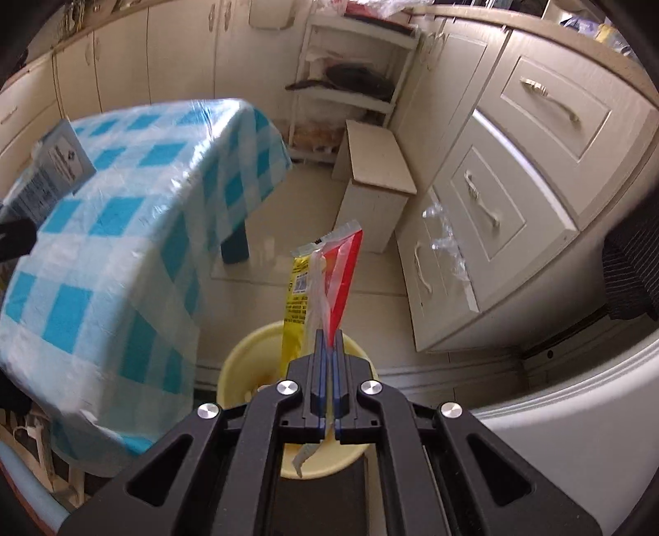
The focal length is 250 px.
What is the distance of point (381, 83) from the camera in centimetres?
72.1

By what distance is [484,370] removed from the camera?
2.131ft

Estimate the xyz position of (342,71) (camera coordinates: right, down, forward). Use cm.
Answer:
(4.9, -76.7, 71.6)

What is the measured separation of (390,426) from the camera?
6.0cm

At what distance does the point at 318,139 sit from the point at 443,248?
648 millimetres

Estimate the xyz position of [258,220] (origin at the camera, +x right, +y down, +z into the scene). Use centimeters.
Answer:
(-22.3, -17.6, 75.8)

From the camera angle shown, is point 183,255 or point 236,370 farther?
point 236,370

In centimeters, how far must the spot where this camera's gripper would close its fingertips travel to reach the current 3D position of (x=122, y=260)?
17.8

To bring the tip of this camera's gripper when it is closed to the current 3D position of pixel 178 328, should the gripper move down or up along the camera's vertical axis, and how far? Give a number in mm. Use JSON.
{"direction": "down", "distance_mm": 22}

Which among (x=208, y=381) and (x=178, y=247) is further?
(x=208, y=381)

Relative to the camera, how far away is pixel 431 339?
0.517 m

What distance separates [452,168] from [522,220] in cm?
23.6

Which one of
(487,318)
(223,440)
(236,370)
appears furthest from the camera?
(487,318)

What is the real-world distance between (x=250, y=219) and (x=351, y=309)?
415 mm

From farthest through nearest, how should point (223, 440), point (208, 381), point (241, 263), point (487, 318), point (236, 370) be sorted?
point (241, 263) → point (208, 381) → point (487, 318) → point (236, 370) → point (223, 440)

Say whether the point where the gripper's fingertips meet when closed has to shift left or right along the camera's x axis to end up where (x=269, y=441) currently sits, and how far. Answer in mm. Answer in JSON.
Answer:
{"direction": "left", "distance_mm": 17}

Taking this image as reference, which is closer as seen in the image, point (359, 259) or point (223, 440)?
point (223, 440)

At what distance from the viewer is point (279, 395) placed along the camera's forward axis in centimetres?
7.4

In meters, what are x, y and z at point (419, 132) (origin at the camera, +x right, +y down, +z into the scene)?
(0.262, -0.420, 0.617)

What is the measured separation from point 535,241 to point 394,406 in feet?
1.128

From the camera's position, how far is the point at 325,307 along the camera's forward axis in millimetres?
126

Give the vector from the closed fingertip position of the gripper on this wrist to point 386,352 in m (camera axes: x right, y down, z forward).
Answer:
(0.145, 0.158, 0.495)

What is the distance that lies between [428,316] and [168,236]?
51.8 cm

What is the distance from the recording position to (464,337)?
1.501 feet

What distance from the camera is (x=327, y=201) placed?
86.8cm

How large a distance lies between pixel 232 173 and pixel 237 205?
0.091 metres

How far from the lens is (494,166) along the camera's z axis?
342 millimetres
